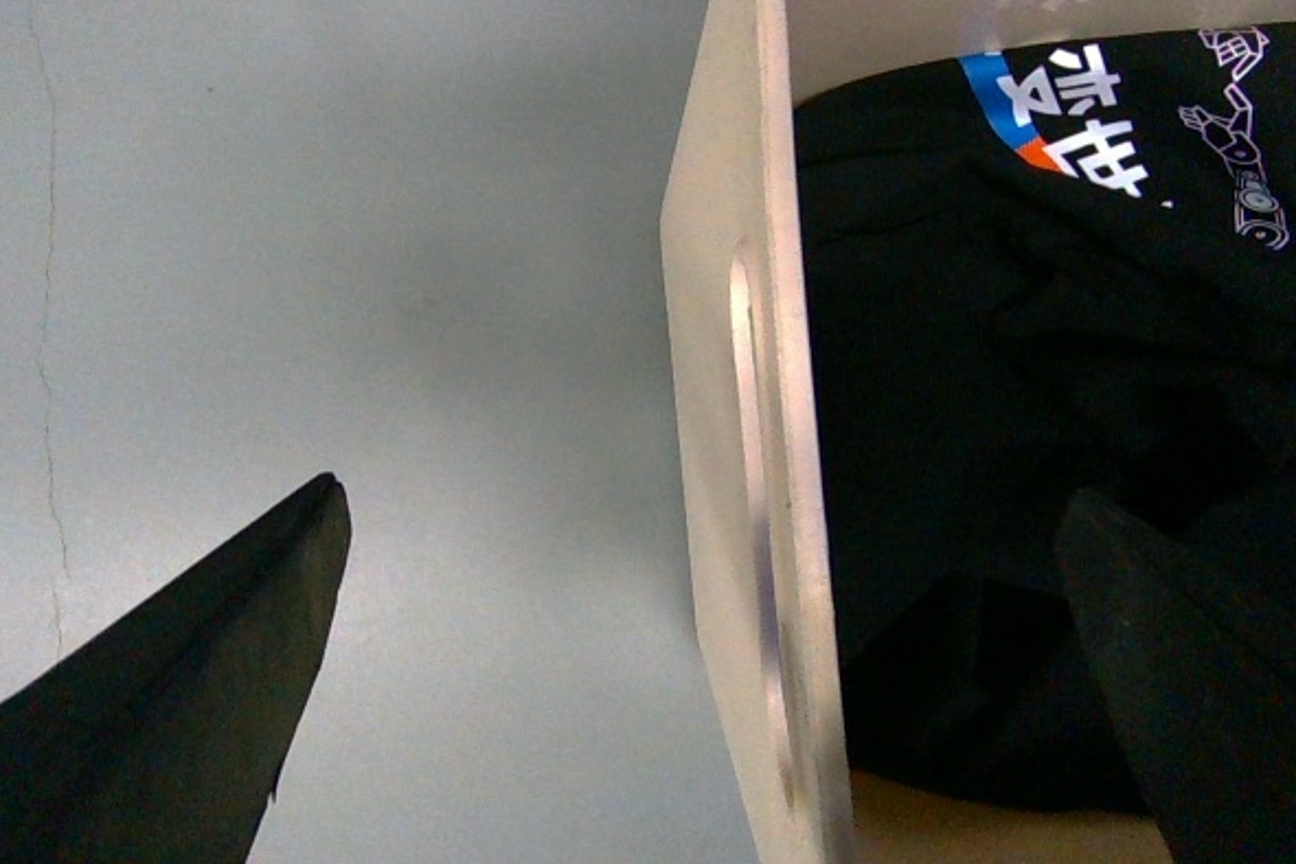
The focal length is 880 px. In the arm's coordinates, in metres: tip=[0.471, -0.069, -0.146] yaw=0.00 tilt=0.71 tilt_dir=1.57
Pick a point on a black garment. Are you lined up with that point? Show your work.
Black garment: at (1036, 336)
Where the gripper would land, going straight down: (633, 515)
Error right in the picture: about 0.124 m
Error up in the picture: about 0.057 m
Picture right, in the arm's axes = (cos(yaw), sin(yaw)) = (cos(0.00), sin(0.00)) = (1.000, 0.000)
Picture up, in the arm's axes = (-sin(yaw), cos(yaw)) = (0.000, 1.000)
Move = error right * picture right + error up * picture up = 0.124 * (1.000, 0.000) + 0.057 * (0.000, 1.000) = (0.124, 0.057) m
New position = tip + move = (0.471, -0.069) + (0.124, 0.057) = (0.595, -0.012) m
Distance to move = sqrt(0.124^2 + 0.057^2) = 0.136 m
Lined up (within 0.02 m)? 0.136 >= 0.02, so no
